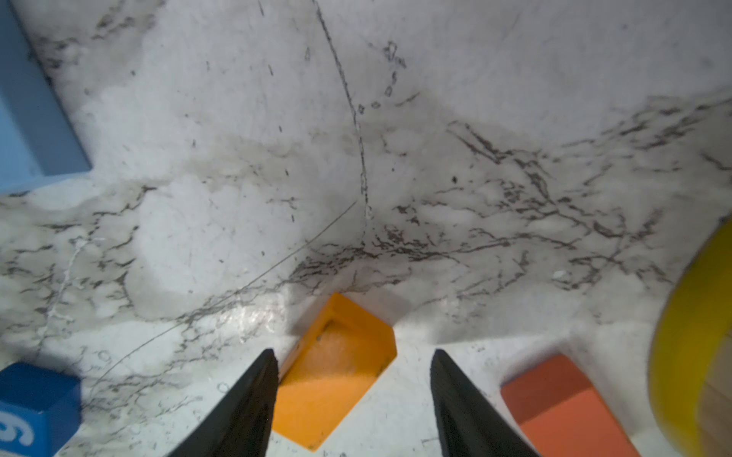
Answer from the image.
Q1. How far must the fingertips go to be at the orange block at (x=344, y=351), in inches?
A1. 0.3

